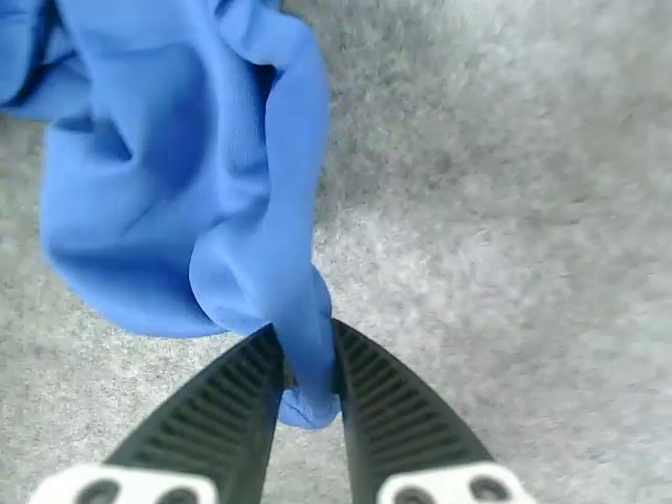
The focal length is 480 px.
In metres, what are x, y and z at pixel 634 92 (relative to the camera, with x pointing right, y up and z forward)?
(0.133, 0.068, 0.209)

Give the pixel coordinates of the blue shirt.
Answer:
(189, 179)

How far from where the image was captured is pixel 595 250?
232mm

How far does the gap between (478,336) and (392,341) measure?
0.04 meters

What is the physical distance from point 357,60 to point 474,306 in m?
0.13

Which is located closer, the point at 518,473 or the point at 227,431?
the point at 227,431

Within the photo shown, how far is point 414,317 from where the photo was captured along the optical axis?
0.24 metres

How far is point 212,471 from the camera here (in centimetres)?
8.0

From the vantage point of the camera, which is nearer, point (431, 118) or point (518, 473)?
point (431, 118)

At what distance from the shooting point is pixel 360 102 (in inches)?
8.22

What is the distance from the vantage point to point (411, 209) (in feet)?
0.74

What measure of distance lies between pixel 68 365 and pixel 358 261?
0.517 ft

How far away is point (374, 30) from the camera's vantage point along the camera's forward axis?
199 millimetres

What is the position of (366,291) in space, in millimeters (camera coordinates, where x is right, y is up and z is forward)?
(18, -22, 237)

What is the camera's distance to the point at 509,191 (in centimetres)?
22.2

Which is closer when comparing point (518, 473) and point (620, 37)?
point (620, 37)

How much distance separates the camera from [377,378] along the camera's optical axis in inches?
4.16

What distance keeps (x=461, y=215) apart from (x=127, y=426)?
0.675 ft
